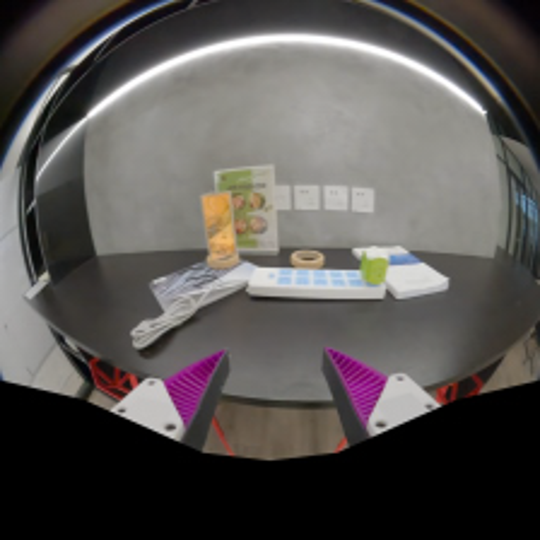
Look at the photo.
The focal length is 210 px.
1. Let me check the distance from pixel (121, 297) to pixel (292, 343). (Unit: millimetres)
512 mm
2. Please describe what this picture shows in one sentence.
A gripper with two magenta-lined fingers faces a dark table against a grey wall, on which rest a white strip with a bundled cable, a ring-shaped roll, a small green object, printed items and an orange upright object.
3. How much farther away does the picture card seen at (239, 189) sit than the white power strip seen at (314, 283)? (Unit: millimetres)
196 mm
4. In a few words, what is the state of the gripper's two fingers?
Open, spread apart
5. What depth would a depth sensor at the camera report for the point seen at (374, 271)? (Unit: millimetres)
419 mm
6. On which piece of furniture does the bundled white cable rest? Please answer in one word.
Table
